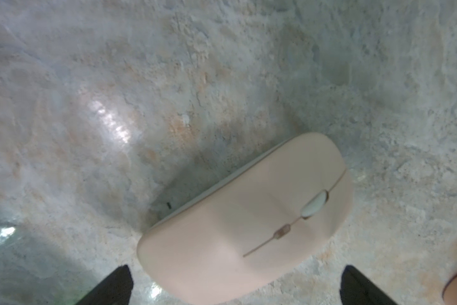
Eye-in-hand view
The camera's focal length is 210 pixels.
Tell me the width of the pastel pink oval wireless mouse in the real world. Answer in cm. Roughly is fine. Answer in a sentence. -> It's about 6 cm across.
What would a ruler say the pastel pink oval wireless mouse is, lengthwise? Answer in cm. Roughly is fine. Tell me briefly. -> around 11 cm
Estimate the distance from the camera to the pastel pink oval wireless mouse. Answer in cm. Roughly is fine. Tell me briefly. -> 9 cm, roughly.
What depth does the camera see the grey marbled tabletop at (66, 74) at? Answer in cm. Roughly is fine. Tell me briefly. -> Looks like 8 cm.
